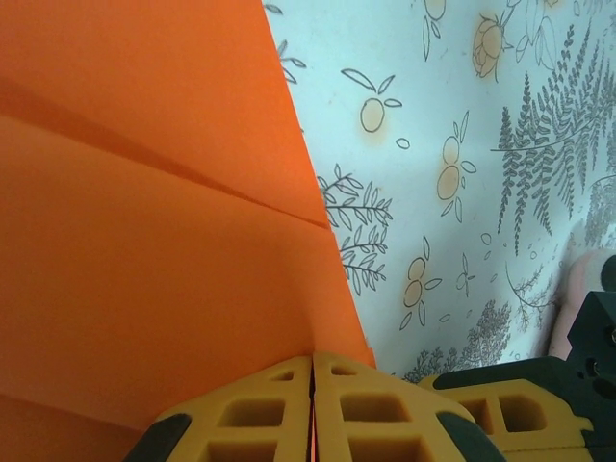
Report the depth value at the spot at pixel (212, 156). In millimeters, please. 66 millimeters
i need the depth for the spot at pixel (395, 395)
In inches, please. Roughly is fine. 3 inches
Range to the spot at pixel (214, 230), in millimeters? 70 millimeters
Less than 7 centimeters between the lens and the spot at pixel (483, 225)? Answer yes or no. no
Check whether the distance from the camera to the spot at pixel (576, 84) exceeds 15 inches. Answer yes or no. no
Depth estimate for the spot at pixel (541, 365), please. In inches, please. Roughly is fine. 4 inches
